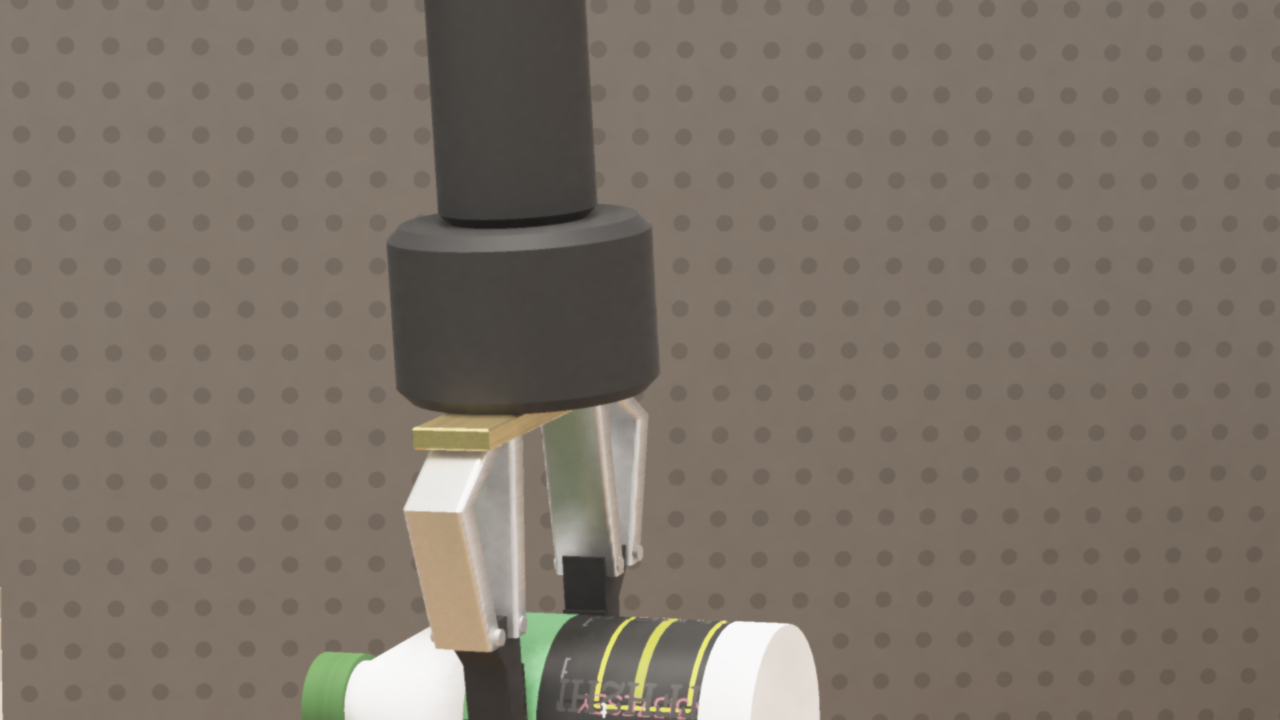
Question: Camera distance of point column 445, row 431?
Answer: Approx. 0.93 meters

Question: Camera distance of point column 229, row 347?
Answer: Approx. 3.49 meters

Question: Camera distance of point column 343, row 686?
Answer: Approx. 1.00 meters

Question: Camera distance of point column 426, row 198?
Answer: Approx. 3.49 meters

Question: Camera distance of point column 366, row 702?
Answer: Approx. 0.99 meters

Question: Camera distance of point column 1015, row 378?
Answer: Approx. 3.59 meters

